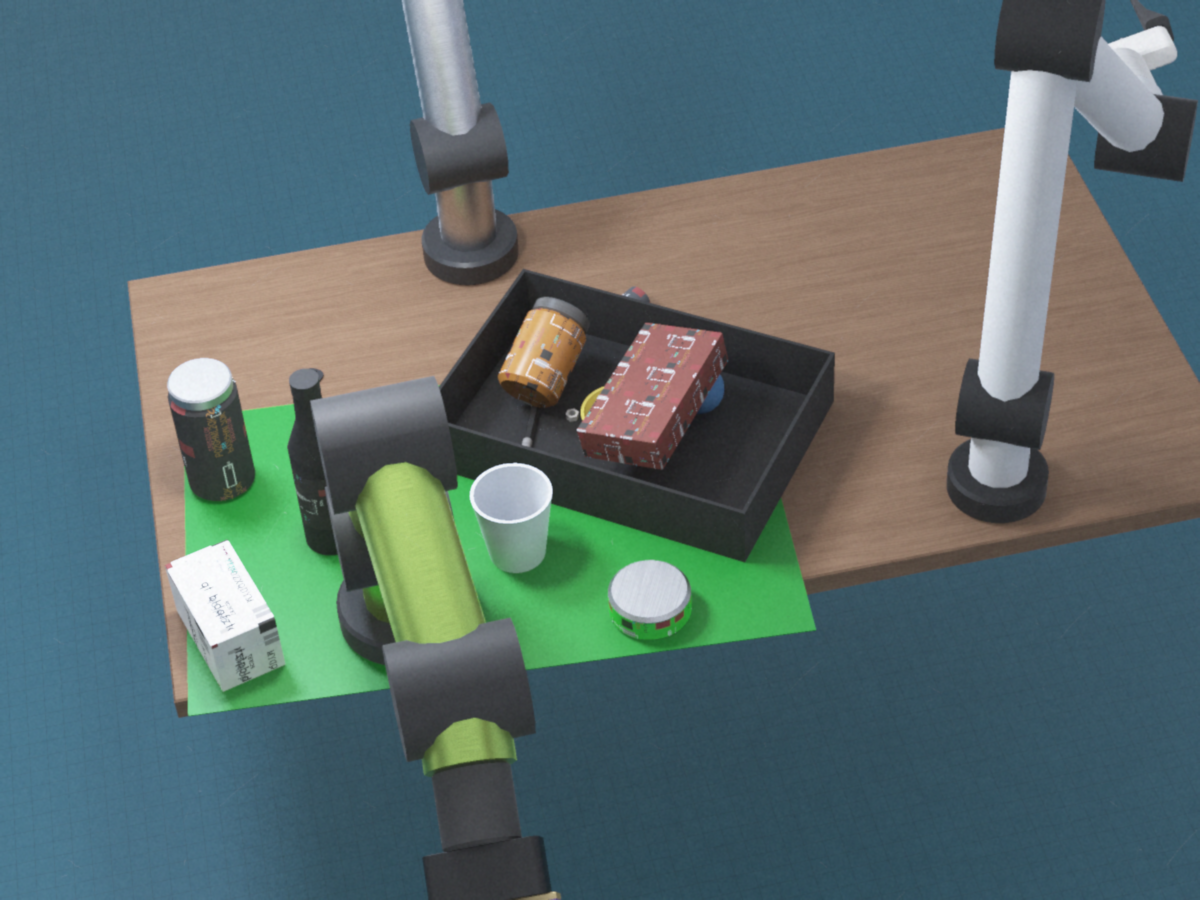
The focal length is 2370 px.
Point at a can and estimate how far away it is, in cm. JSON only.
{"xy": [649, 600], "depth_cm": 240.7}
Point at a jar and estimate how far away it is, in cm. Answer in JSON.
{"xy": [210, 429], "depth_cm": 250.0}
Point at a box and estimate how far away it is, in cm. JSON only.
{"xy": [653, 395], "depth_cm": 252.7}
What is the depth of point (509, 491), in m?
2.493
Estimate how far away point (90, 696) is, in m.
3.223
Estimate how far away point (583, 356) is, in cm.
271.3
